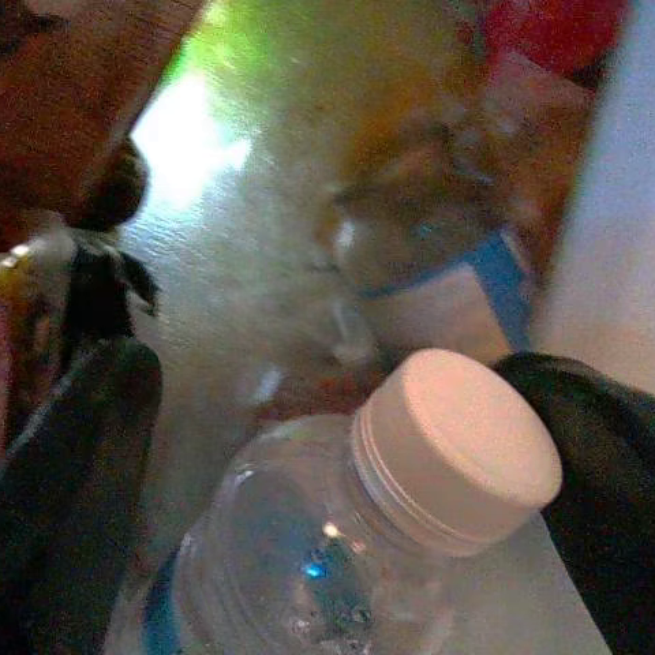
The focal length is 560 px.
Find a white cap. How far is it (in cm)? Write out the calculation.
Position in the image: (453, 456)
Endpoints: (382, 384), (521, 523)
Size in the image = √((521 − 382)² + (523 − 384)²) = 197 px
Actual size ≈ 2.6 cm
Depth = focal length × actual size ÷ size in the image = 560 × 2.6 ÷ 197 = 7.4 cm
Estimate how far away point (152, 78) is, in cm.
24.3
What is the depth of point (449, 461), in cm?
7.2
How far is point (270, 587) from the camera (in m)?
0.097
